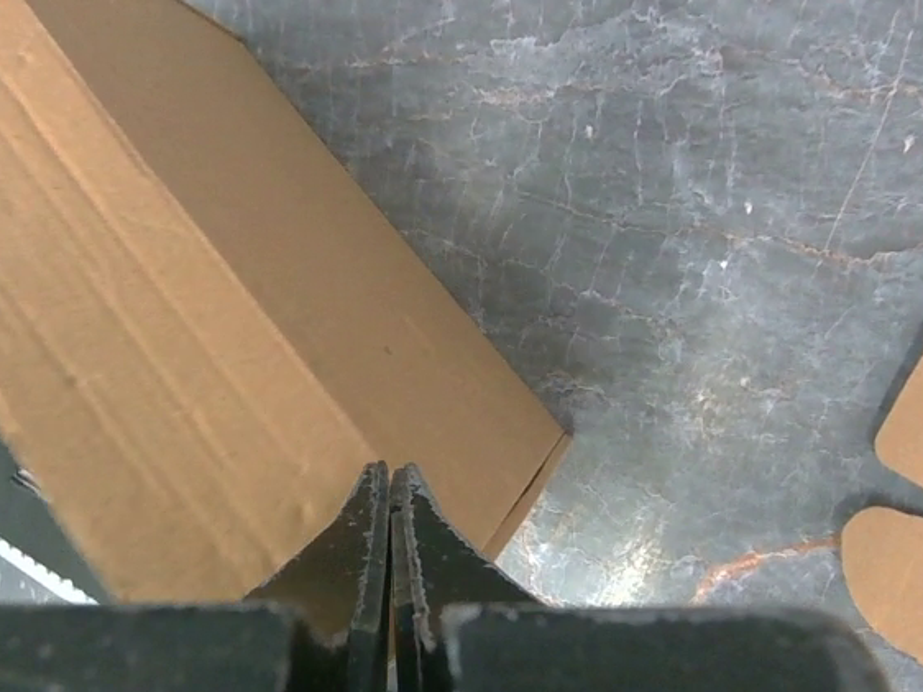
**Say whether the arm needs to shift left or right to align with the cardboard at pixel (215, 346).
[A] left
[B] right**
A

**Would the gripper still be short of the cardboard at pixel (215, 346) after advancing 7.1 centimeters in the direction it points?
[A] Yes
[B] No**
B

